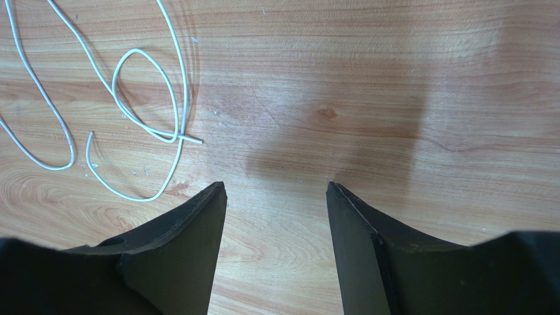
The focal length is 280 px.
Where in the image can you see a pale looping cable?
[148,92]

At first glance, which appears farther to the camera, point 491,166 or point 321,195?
point 321,195

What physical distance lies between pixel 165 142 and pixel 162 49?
0.186 ft

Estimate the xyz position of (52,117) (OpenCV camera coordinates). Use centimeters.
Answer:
(-16.6, -2.9, 20.7)

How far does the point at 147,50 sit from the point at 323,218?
14.2 centimetres

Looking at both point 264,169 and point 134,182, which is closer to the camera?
point 264,169

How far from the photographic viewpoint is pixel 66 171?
0.22 m

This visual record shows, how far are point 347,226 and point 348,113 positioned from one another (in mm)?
60

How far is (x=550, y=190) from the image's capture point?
4.79 inches

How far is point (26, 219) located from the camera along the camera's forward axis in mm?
259

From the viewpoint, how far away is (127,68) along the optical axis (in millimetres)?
172

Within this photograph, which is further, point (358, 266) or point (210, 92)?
point (210, 92)

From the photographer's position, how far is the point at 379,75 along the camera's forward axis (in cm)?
12.9

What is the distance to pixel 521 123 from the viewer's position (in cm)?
11.8

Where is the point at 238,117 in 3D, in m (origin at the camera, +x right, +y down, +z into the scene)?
(-0.021, -0.022, 0.159)

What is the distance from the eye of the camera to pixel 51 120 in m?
0.21

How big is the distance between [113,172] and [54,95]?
2.67 inches

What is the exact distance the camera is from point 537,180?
0.401 feet
